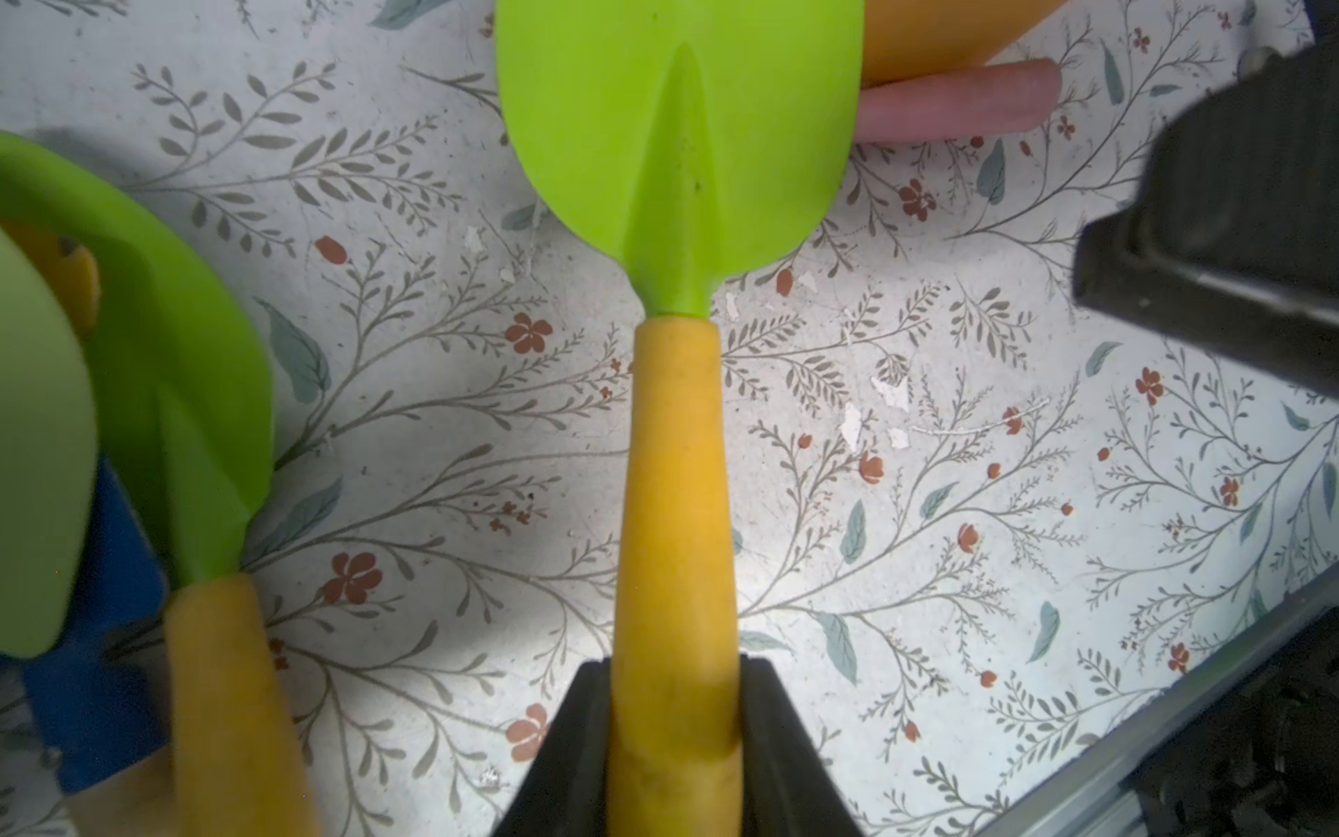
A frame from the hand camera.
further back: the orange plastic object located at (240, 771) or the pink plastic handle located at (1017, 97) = The pink plastic handle
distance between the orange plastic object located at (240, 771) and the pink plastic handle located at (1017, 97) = 31.5 cm
